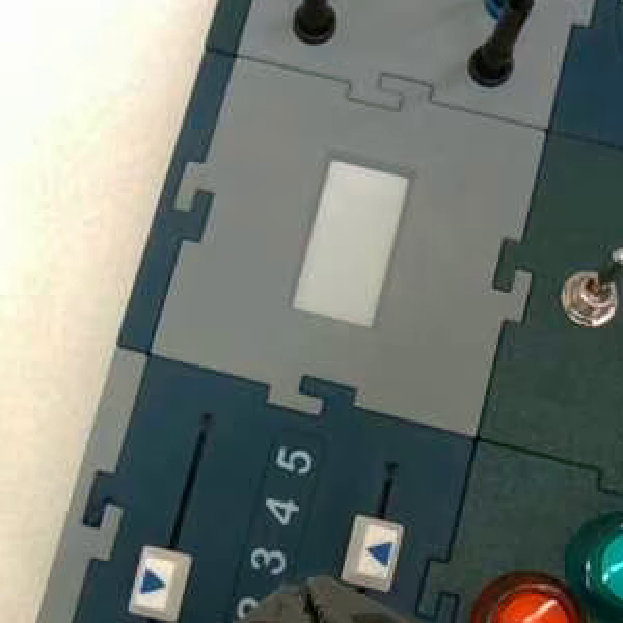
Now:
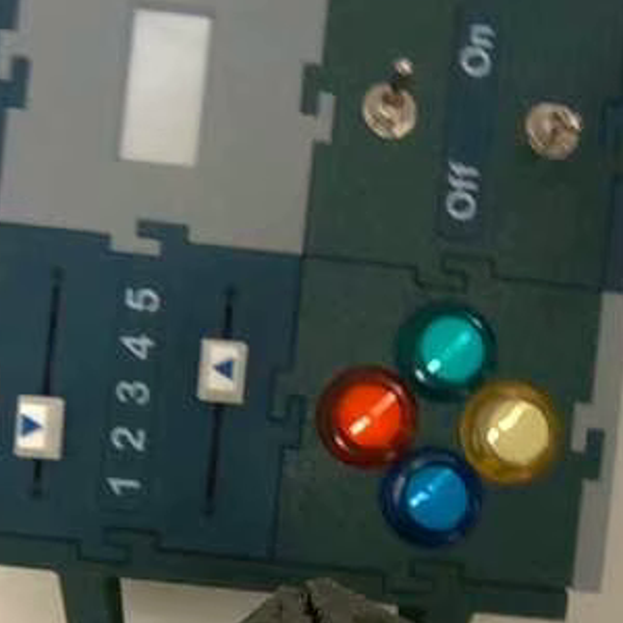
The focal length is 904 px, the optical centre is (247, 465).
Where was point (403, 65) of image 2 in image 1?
[621, 254]
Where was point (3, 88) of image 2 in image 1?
[181, 219]
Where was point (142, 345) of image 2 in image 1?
[286, 510]
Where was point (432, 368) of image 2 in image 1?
[608, 585]
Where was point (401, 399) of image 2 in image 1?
[570, 615]
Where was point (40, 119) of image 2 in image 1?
[213, 255]
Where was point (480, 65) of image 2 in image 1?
out of view
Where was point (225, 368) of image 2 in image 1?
[381, 552]
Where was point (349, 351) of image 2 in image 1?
[516, 552]
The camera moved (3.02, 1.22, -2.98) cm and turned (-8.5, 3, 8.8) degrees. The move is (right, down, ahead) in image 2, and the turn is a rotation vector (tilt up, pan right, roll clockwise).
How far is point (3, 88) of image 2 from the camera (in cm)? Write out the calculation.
In image 1: (181, 219)
Lens distortion: small
Corrected for the turn = (181, 219) rotated by (8.5, -3, -8.8) degrees = (79, 84)
Disparity in x = 79 - 3 = 76 px
Pixels from centre = 79 - 247 = -168 px
Depth = (focal length × move right - pixels from centre × move ahead) / disparity = (904 × 3.02 - (-168) × (-2.98)) / 76 = (2730.08 - 500.64) / 76 = 2229.44 / 76 = 29.3 cm
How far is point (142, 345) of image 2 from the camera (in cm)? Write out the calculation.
In image 1: (286, 510)
Lens distortion: small
Corrected for the turn = (286, 510) rotated by (8.5, -3, -8.8) degrees = (235, 373)
Disparity in x = 235 - 142 = 93 px
Pixels from centre = 235 - 247 = -12 px
Depth = (focal length × move right - pixels from centre × move ahead) / disparity = (904 × 3.02 - (-12) × (-2.98)) / 93 = (2730.08 - 35.76) / 93 = 2694.32 / 93 = 29.0 cm
